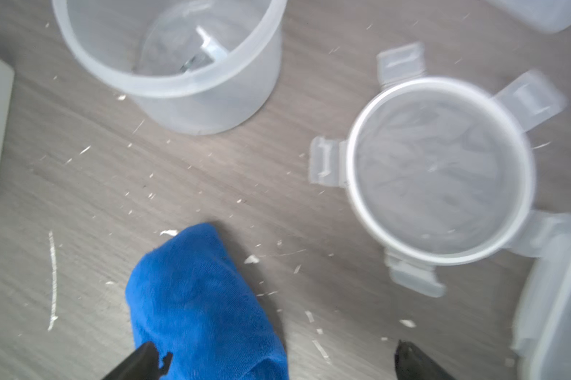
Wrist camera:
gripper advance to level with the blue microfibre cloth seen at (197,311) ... 5.5 cm
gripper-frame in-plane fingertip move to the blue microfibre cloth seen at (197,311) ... left by 6.0 cm, down by 3.8 cm
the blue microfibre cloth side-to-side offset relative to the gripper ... left by 6.0 cm
